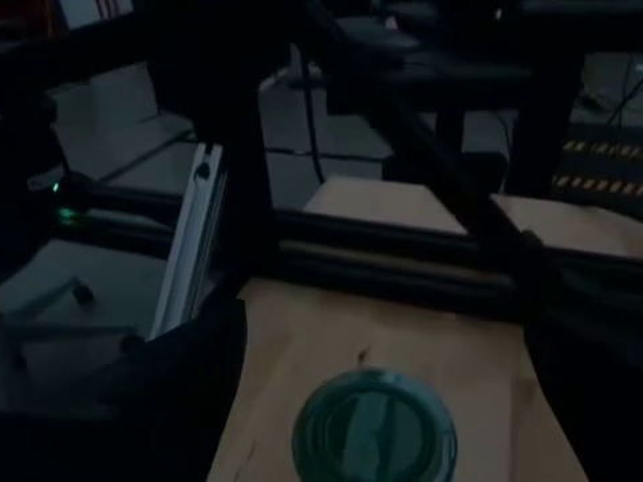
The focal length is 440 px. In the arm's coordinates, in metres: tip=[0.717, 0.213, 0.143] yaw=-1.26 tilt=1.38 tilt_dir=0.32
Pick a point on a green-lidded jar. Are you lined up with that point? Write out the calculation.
Green-lidded jar: at (373, 435)
Going straight down, the gripper lands at: (394, 397)
Offset right in the picture ≈ -0.007 m
Offset up in the picture ≈ -0.011 m
Picture right, in the arm's axes = (cos(yaw), sin(yaw)) = (cos(-1.26), sin(-1.26)) = (0.306, -0.952)
Picture up, in the arm's axes = (-sin(yaw), cos(yaw)) = (0.952, 0.306)
Move = offset right × picture right + offset up × picture up = -0.007 × (0.306, -0.952) + (-0.011) × (0.952, 0.306) = (-0.013, 0.003) m
Target = tip + move = (0.717, 0.213) + (-0.013, 0.003) = (0.704, 0.216) m
Length of the move = √((-0.013)² + 0.003²) = 0.013 m
Lined up (within 0.02 m)? 0.013 < 0.02, so yes
